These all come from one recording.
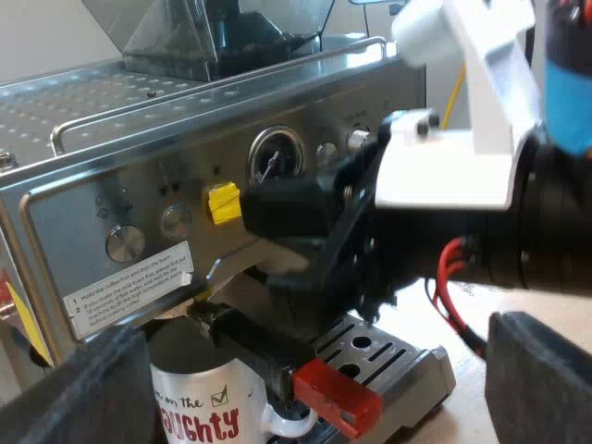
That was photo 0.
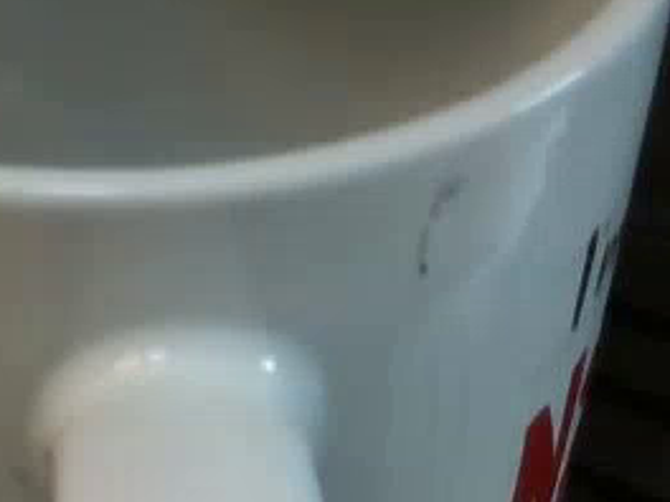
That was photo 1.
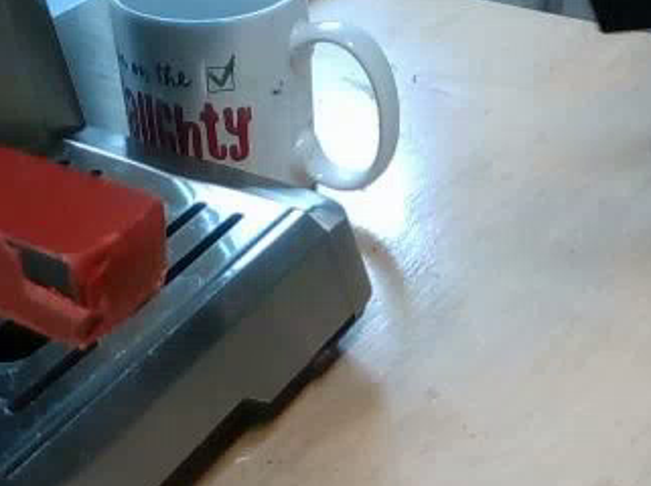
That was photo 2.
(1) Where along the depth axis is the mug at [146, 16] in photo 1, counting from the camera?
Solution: 176 mm
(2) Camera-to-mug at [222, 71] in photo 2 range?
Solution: 482 mm
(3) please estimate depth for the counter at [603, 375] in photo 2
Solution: 436 mm
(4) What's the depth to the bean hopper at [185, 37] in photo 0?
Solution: 374 mm
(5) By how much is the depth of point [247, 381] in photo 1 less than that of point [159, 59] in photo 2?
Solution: 381 mm
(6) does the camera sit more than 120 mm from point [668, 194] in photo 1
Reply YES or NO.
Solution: YES
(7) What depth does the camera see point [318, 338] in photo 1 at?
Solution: 111 mm
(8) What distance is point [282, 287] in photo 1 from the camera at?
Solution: 107 mm
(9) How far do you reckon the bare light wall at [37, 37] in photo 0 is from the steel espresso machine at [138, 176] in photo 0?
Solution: 795 mm
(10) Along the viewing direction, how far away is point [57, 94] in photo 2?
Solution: 482 mm
